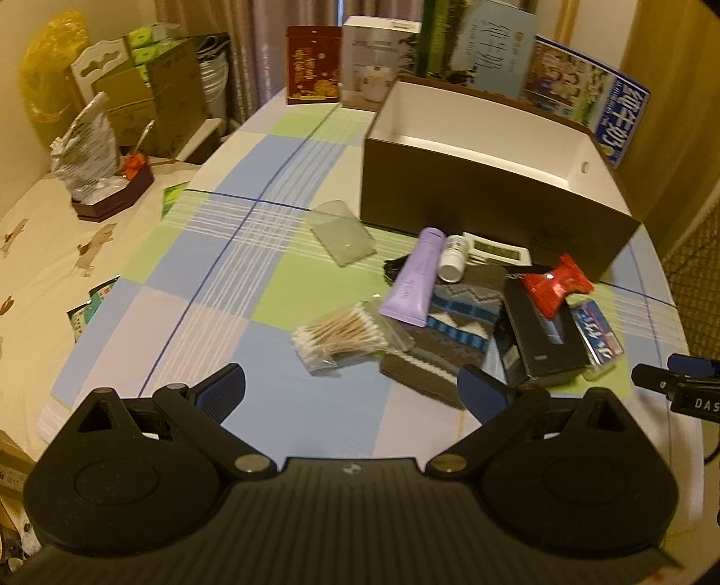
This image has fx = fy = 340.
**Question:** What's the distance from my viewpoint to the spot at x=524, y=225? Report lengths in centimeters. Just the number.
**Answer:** 34.3

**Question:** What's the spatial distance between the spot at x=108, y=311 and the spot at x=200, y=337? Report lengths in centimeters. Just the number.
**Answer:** 13.5

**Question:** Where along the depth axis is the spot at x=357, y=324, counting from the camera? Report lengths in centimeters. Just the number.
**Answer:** 30.3

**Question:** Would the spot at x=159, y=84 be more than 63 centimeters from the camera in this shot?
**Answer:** yes

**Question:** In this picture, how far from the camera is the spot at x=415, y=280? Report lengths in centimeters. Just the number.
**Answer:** 32.0

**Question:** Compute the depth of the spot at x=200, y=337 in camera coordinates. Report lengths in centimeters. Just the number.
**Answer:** 30.8

